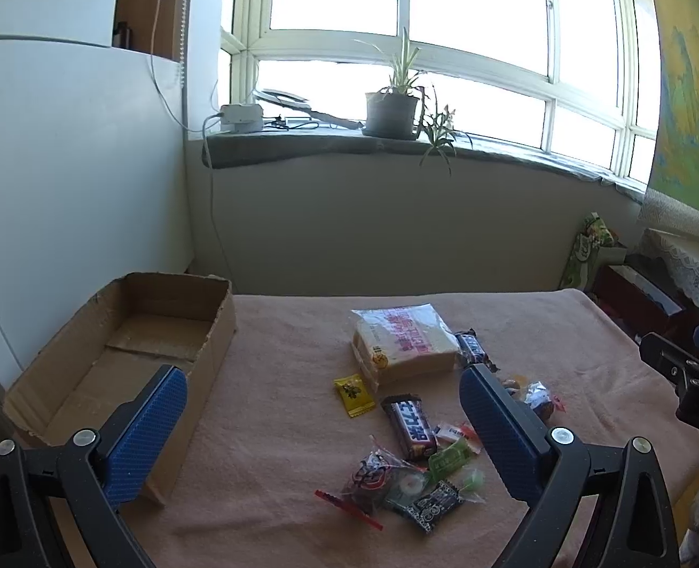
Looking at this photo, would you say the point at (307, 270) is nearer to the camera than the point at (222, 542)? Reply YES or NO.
NO
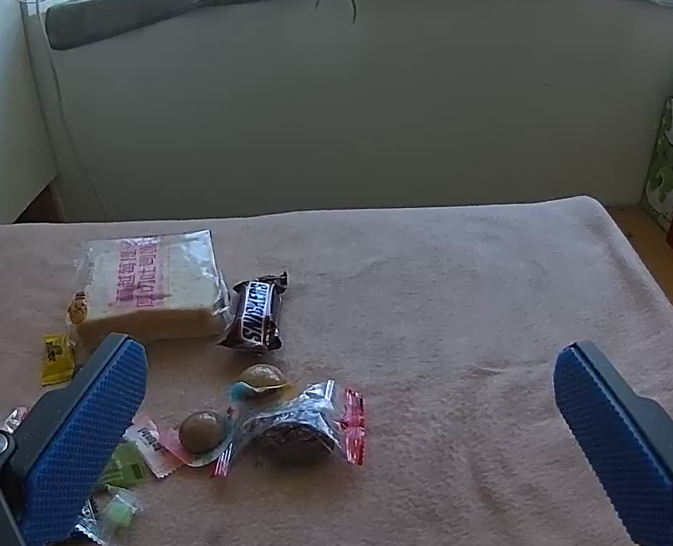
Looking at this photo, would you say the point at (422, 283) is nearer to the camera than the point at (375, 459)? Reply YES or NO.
NO
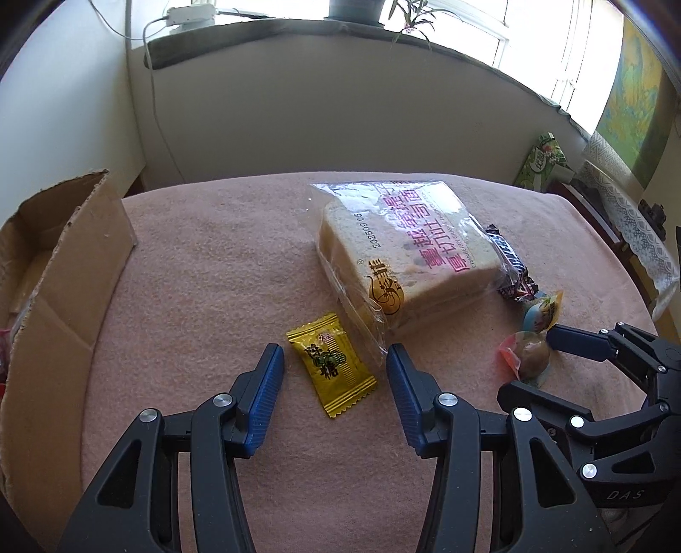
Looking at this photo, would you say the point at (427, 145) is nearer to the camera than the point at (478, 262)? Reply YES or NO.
NO
